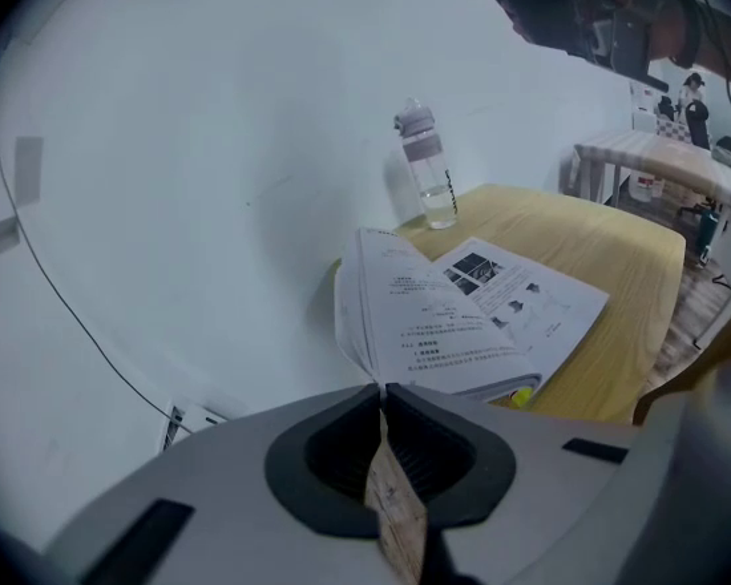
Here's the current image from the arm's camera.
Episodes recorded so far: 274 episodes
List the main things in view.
An open book with printed pages, a clear bottle, a wooden table, a second table, a person in the background, a cable along the wall and part of a gripper.
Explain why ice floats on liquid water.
Ice is less dense than liquid water because its molecules spread out as it freezes.
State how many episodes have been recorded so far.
274 episodes
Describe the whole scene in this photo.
A gripper's wide-angle camera looks across a light wooden table set against a pale wall, with an open book and a clear bottle on it. At the upper right, another device hangs in view, and beyond it are a second table and a person in the background. The gripper's grey and black body fills the bottom of the view.
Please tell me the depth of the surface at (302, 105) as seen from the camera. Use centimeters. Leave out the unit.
36.4
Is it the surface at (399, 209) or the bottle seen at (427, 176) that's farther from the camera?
surface at (399, 209)
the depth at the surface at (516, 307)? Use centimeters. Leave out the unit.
22.3
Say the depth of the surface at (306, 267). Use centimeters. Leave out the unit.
58.8
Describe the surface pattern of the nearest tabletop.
Light wood grain
